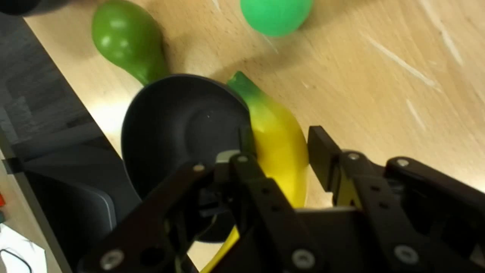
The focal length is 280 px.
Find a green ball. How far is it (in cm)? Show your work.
Position in the image: (275, 17)
Edges: (245, 18), (306, 18)
Apparent size = 306 - 245 = 61 px
True size ≈ 5.3 cm
Distance from the camera = focal length · true size / apparent size = 280 · 5.3 / 61 = 24.3 cm
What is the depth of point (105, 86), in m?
0.395
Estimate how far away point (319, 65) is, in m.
0.271
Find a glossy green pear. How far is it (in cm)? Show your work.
Position in the image: (127, 36)
Edges: (116, 64), (150, 16)
Apparent size = √((150 - 116)² + (64 - 16)²) = 59 px
True size ≈ 6.4 cm
Distance from the camera = focal length · true size / apparent size = 280 · 6.4 / 59 = 30.4 cm
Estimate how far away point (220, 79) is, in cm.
32.0
